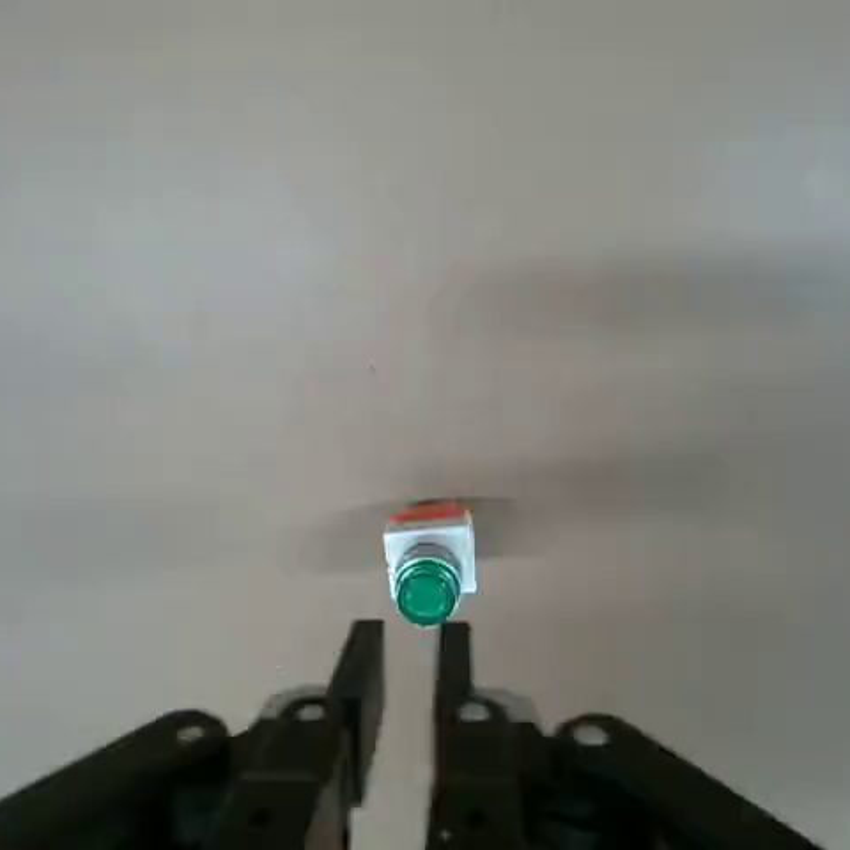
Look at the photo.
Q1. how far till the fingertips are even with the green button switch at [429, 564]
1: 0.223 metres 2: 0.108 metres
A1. 2

